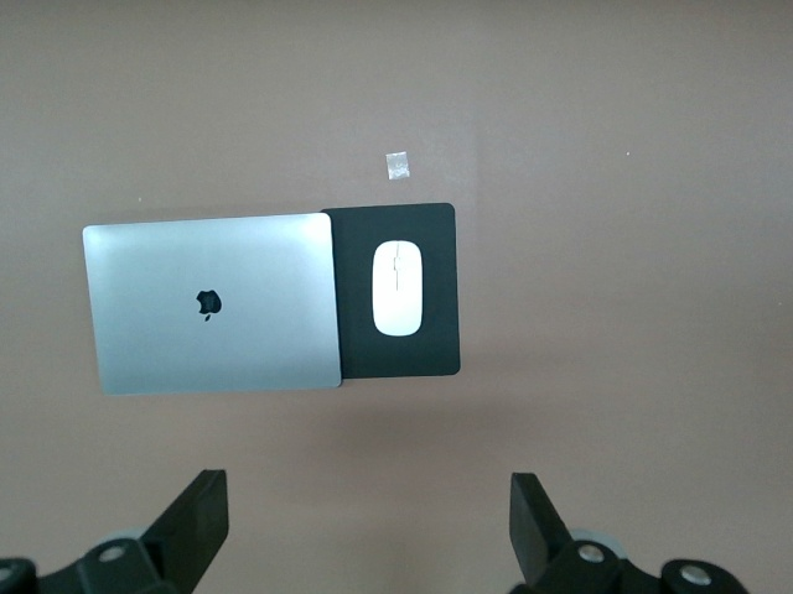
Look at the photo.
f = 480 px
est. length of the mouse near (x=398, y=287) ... 11.4 centimeters.
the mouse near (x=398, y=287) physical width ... 5.9 centimeters.
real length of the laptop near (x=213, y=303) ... 29.9 centimeters.
